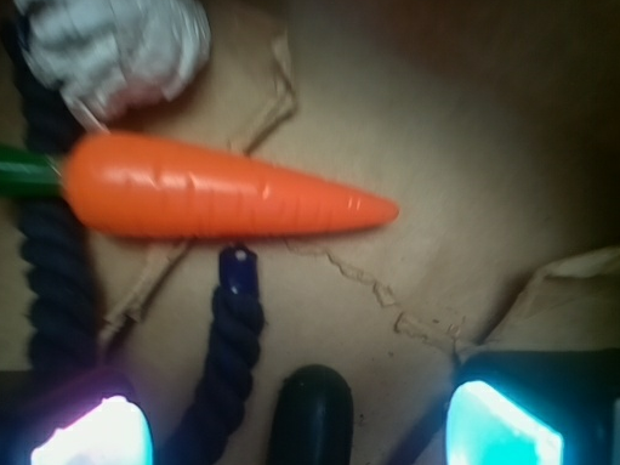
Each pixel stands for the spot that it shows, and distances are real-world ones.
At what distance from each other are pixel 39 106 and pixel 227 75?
0.211ft

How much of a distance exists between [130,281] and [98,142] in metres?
0.053

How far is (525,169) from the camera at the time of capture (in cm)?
15.1

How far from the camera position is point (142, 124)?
14.0 centimetres

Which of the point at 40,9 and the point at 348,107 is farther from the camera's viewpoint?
the point at 348,107

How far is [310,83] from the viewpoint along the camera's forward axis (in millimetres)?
149

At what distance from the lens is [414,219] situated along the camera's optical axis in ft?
0.510

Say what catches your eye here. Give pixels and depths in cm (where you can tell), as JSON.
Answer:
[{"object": "rope", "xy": [60, 295]}, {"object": "pickle", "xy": [306, 453], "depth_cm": 12.6}, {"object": "carrot", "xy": [223, 198], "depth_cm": 11.8}, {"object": "white wad", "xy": [114, 28]}]

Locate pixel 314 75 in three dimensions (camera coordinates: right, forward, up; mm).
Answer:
(2, 148, 57)

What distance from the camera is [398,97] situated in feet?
0.491

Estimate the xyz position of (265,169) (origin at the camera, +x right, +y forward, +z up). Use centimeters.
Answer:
(-1.4, 12.4, 2.0)

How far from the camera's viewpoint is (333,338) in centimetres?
15.2

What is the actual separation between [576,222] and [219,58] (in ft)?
0.476

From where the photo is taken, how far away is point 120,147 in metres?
0.111

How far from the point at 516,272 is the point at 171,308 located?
130mm

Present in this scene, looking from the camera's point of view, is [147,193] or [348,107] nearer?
[147,193]

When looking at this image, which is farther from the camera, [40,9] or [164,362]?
[164,362]

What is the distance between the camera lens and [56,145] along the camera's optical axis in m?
0.117
